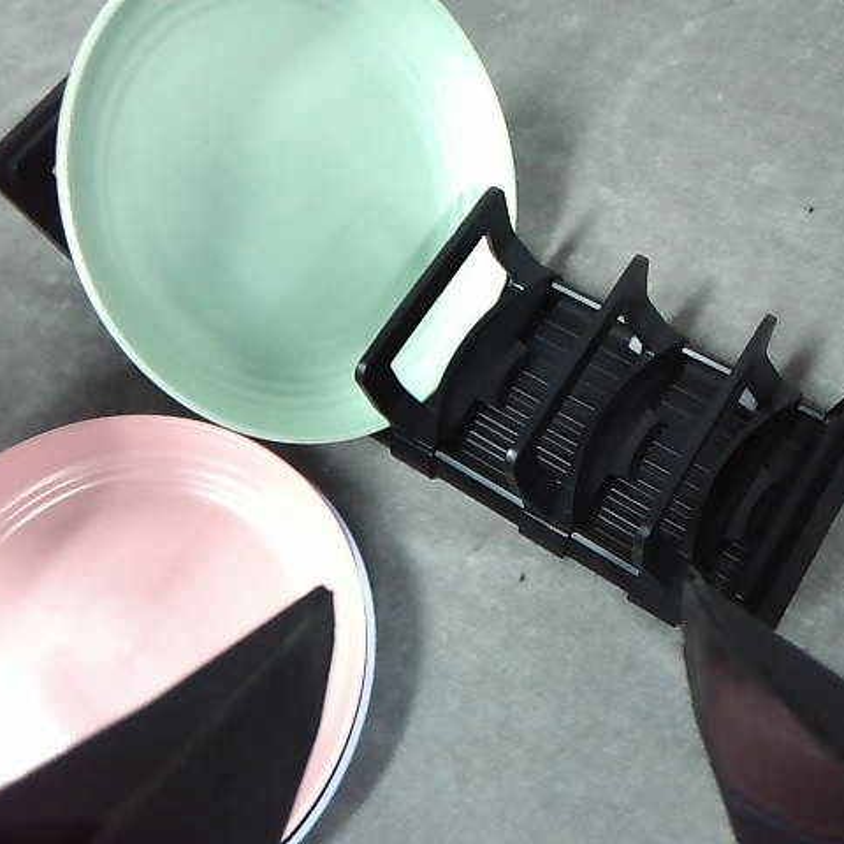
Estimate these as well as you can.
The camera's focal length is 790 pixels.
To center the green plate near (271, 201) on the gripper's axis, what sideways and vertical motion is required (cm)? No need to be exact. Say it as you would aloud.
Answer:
ten centimetres left and four centimetres up
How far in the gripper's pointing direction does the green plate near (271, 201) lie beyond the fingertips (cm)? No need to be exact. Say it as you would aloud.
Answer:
twenty-four centimetres
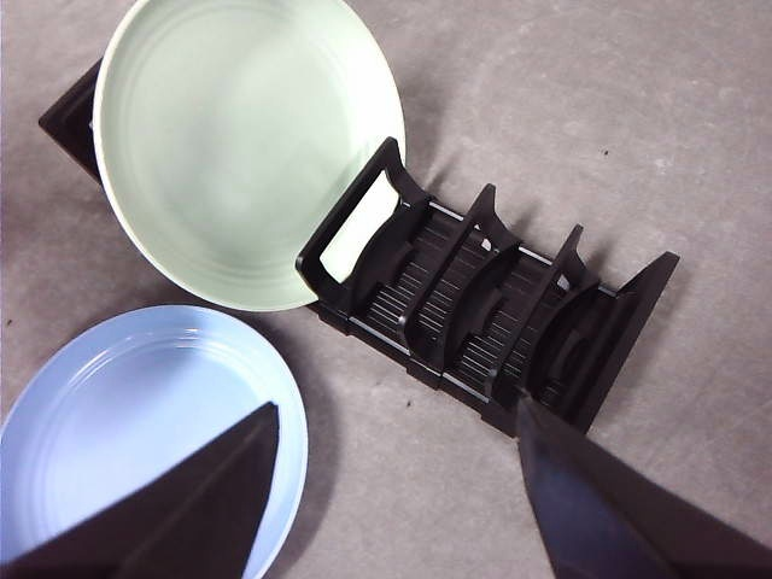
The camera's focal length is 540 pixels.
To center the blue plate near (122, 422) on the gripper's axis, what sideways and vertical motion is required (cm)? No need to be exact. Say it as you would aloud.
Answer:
eighteen centimetres left and fourteen centimetres down
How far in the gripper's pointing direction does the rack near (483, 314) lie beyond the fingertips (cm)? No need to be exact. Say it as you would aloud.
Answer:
twenty-two centimetres
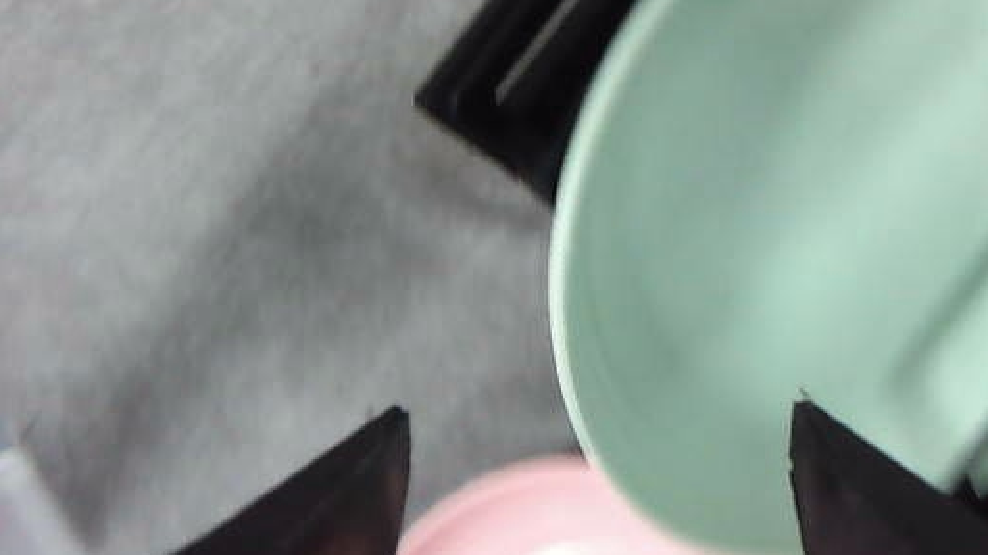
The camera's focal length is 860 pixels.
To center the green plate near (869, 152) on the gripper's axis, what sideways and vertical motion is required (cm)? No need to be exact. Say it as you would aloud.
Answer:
eight centimetres right and zero centimetres up
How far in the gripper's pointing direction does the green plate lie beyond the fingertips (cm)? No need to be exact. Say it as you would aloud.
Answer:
thirteen centimetres
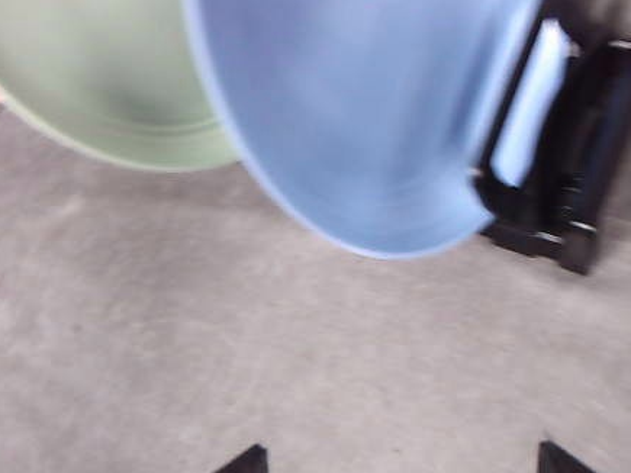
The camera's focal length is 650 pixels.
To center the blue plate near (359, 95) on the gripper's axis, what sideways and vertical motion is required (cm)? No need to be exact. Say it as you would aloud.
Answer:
two centimetres left and six centimetres up
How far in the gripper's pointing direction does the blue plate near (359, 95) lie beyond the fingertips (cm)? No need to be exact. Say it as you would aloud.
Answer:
nineteen centimetres
